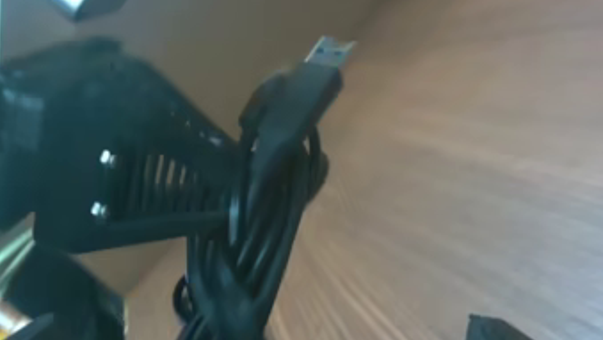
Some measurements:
1. What's the camera depth reading for pixel <162, 38>?
0.886 metres.
2. What's the depth of pixel <461, 317> in this frame?
0.362 metres.
3. camera to pixel <586, 102> longer than camera to pixel <328, 120>?
No.
4. What's the depth to pixel <486, 275>?
0.370 metres.
5. In this image, which is closer: pixel <77, 109> or pixel <541, 47>?
Pixel <77, 109>.
